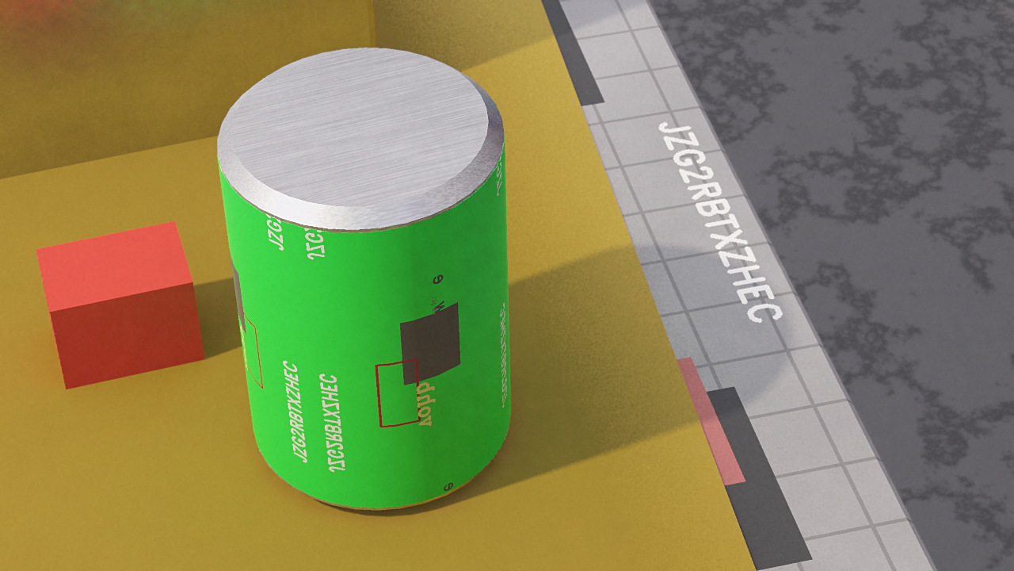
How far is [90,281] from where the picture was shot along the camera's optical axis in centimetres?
65.4

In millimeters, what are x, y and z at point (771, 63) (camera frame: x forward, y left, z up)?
(1811, -212, 178)

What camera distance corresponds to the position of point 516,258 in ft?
2.315

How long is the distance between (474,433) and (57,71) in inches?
7.84

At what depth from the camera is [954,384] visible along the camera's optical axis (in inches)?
60.53

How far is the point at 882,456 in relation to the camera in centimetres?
148.9

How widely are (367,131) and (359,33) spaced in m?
0.174

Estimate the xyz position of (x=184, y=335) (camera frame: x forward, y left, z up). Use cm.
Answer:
(66.6, 9.5, -1.5)

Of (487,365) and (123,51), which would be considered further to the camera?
(123,51)

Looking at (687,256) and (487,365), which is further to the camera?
(687,256)

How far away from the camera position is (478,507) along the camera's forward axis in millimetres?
628

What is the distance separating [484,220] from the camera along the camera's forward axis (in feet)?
1.889

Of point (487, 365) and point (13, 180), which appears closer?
point (487, 365)

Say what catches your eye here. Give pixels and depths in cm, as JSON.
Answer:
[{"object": "can", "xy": [371, 274], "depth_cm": 56.5}]

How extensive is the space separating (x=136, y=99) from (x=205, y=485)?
15.7 centimetres

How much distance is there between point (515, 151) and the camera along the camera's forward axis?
0.745 metres

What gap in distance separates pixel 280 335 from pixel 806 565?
156mm

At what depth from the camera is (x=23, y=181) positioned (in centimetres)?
73.8
